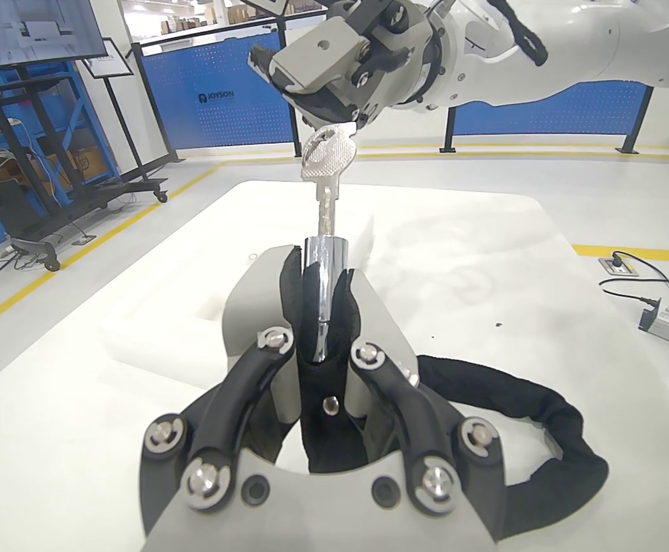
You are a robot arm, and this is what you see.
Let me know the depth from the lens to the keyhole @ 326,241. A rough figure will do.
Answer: 5in
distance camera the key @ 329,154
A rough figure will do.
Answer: 5in
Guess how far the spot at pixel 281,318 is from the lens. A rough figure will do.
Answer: 4in
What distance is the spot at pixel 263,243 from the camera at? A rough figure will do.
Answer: 15in
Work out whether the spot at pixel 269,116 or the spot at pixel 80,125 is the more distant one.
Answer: the spot at pixel 269,116
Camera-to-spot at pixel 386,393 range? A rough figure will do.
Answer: 3in
